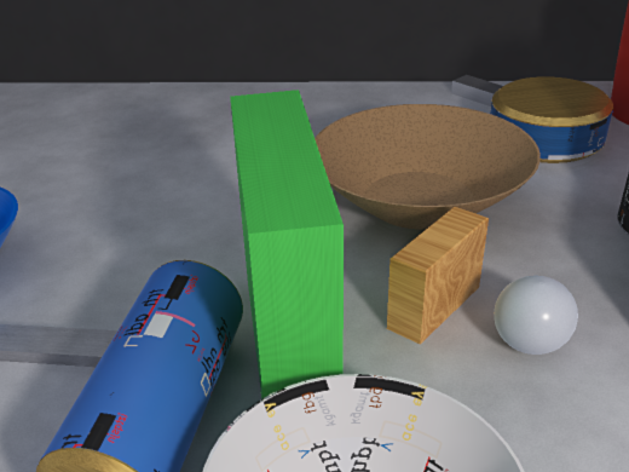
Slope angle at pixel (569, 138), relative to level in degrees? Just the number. 90
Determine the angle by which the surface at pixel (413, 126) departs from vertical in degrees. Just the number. 43
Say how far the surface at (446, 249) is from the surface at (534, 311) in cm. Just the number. 5.2
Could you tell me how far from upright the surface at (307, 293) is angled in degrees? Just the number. 0
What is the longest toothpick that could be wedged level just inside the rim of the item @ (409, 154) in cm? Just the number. 14.3
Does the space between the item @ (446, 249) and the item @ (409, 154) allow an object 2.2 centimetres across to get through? nope
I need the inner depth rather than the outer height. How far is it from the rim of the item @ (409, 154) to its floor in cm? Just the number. 3.6
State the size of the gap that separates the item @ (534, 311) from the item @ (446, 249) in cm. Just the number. 2.4
